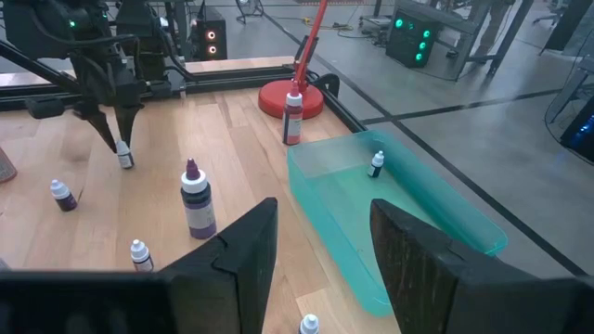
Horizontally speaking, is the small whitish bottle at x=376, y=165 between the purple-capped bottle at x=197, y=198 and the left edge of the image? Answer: no
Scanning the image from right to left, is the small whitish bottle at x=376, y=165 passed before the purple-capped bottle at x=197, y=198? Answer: yes
